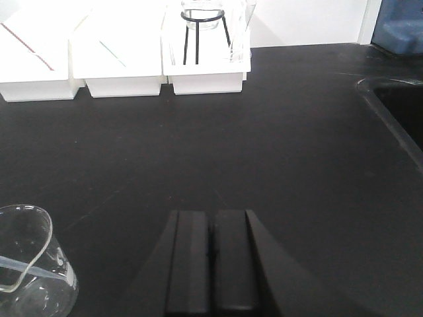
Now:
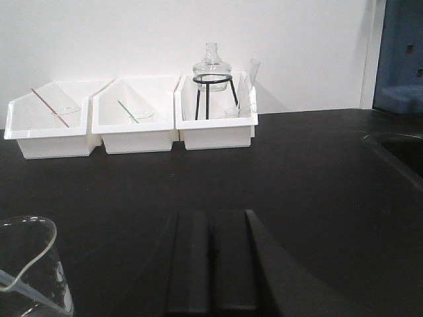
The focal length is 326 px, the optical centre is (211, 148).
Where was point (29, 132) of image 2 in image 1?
[8, 74]
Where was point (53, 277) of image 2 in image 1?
[54, 263]
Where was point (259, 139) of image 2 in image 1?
[251, 81]
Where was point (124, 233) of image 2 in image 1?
[117, 194]
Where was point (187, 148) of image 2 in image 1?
[176, 92]
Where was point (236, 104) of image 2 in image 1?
[229, 45]
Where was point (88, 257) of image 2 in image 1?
[84, 220]
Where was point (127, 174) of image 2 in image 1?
[116, 123]
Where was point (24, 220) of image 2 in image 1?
[17, 208]
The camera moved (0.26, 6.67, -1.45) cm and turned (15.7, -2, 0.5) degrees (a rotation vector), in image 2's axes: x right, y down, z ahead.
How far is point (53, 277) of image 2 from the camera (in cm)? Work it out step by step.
Match in image 1: (54, 263)
Lens distortion: small
Without the rotation = (54, 263) rotated by (-15.7, 2, -0.5) degrees = (47, 376)
Parallax in y = 376 - 277 = 99 px
Pixels from centre = 376 - 148 = 228 px
Depth = (focal length × move down - pixels from centre × move ahead) / parallax = (326 × 6.67 - 228 × (-1.45)) / 99 = (2174.42 - (-330.6)) / 99 = 2505.02 / 99 = 25.3 cm
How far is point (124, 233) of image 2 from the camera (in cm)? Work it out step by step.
Match in image 1: (117, 194)
Lens distortion: small
Without the rotation = (117, 194) rotated by (-15.7, 2, -0.5) degrees = (123, 291)
Parallax in y = 291 - 233 = 58 px
Pixels from centre = 291 - 148 = 143 px
Depth = (focal length × move down - pixels from centre × move ahead) / parallax = (326 × 6.67 - 143 × (-1.45)) / 58 = (2174.42 - (-207.35)) / 58 = 2381.77 / 58 = 41.1 cm
